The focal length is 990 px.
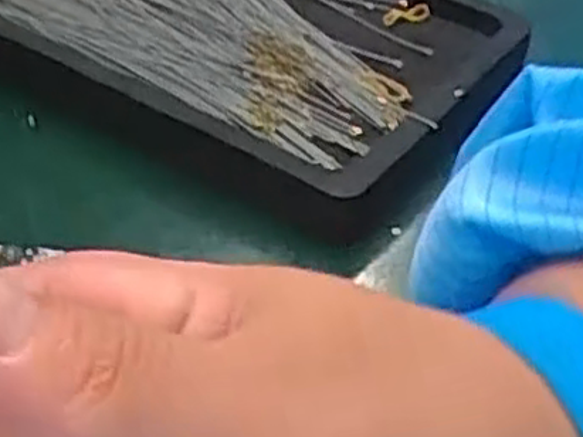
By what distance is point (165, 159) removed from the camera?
0.344 m

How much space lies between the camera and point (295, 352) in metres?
0.148

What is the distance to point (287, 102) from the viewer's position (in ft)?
1.198

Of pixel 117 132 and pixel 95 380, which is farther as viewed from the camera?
pixel 117 132

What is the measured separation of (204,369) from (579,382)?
0.070 m

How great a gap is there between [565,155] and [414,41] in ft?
0.727

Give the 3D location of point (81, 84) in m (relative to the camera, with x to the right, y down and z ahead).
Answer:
(-0.076, -0.049, 0.359)

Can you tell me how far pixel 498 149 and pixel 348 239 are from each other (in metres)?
0.131

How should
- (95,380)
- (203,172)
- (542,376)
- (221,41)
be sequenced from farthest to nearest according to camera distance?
1. (221,41)
2. (203,172)
3. (542,376)
4. (95,380)

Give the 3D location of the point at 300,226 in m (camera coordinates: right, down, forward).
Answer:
(0.003, 0.003, 0.329)

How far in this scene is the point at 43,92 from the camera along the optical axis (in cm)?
36.7

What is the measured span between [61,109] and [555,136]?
216 millimetres

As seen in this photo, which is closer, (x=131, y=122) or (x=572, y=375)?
(x=572, y=375)

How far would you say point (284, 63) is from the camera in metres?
0.379

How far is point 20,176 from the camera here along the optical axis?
13.72 inches

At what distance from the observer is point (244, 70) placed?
373 millimetres

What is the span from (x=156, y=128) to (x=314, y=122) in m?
0.058

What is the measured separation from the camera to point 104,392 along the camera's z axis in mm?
133

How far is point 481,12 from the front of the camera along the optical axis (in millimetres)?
425

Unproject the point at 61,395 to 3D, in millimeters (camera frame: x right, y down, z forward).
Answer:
(-30, 23, 132)

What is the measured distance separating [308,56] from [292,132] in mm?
49

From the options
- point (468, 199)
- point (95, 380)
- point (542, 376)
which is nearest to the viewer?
point (95, 380)

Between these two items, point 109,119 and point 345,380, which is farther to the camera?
point 109,119
